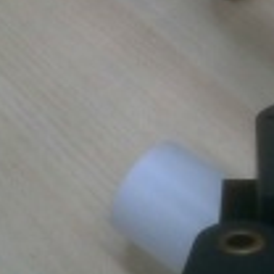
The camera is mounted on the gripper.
I'd like the distance from the camera to the white tube at <167, 196>. Answer in cm.
13.2 centimeters

Let me know the depth of the point at <9, 101>. Answer in cm.
18.1 centimeters

From where the camera is, is the point at <264, 212> the more distant one compared to the point at <14, 177>?
no

Estimate depth: the point at <156, 83>. Answer in cm.
17.7 centimeters

depth of the point at <98, 198>
Answer in cm.
16.1 centimeters

